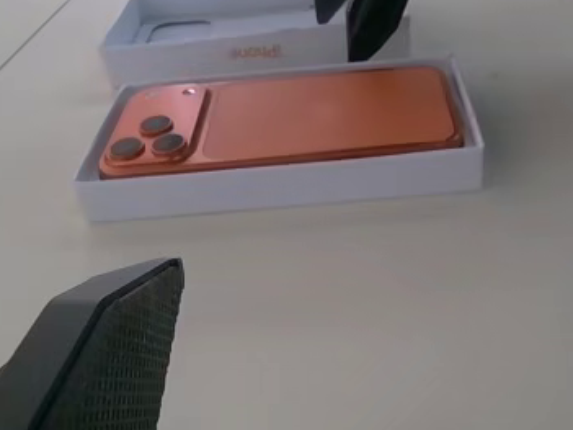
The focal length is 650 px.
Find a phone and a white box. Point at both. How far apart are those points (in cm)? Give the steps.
Phone: pixel (175, 129), depth ≈ 29.1 cm
White box: pixel (436, 170), depth ≈ 27.1 cm
Gap in the image plane ≈ 11.7 cm
Depth gap = 29.1 - 27.1 = 2.0 cm
Distance = √(gap in the image plane² + depth gap²) = √(11.7² + 2.0²) = 11.9 cm
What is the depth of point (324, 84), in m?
0.310
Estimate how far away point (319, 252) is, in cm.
26.3
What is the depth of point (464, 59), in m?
0.380
